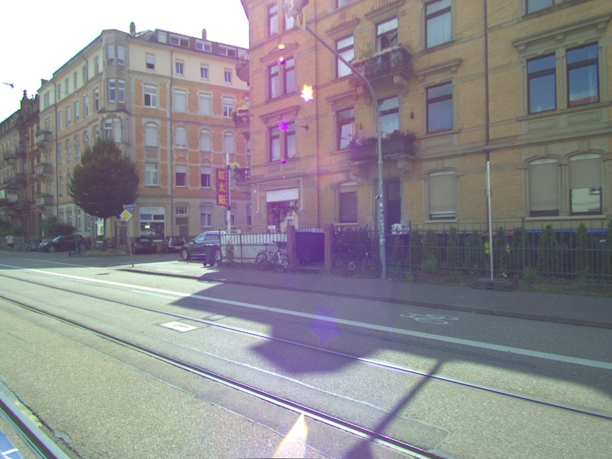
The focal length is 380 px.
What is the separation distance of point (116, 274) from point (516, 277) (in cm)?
1399

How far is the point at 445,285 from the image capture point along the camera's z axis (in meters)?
9.98

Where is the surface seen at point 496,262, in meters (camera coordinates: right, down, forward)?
(4.82, 0.82, 10.03)

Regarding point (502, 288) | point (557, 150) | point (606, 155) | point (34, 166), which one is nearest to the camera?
point (502, 288)

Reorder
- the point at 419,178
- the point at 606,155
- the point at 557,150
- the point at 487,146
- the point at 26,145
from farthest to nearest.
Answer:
the point at 26,145 > the point at 419,178 > the point at 487,146 > the point at 557,150 > the point at 606,155

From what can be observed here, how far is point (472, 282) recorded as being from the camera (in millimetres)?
9911

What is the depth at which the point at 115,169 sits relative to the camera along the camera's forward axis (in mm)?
29050

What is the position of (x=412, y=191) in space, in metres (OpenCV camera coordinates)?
(4.66, -1.65, 17.22)

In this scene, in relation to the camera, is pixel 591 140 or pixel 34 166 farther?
pixel 34 166

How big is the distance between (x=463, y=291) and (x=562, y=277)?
218 centimetres

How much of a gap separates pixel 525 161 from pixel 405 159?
432 centimetres

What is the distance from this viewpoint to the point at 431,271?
417 inches

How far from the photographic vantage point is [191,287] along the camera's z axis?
429 inches

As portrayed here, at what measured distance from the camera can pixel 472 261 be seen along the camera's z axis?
10.4 metres

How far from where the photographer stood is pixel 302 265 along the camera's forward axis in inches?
554

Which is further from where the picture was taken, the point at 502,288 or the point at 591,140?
the point at 591,140

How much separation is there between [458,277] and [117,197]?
26.8m

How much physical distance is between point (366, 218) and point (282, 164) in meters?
6.12

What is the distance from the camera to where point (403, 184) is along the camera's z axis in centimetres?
2112

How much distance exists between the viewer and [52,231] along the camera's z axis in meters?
34.6

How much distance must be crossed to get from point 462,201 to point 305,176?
26.4 ft

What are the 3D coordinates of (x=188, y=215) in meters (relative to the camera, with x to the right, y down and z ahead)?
(-12.02, -1.41, 38.34)

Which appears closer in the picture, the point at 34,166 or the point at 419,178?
the point at 419,178
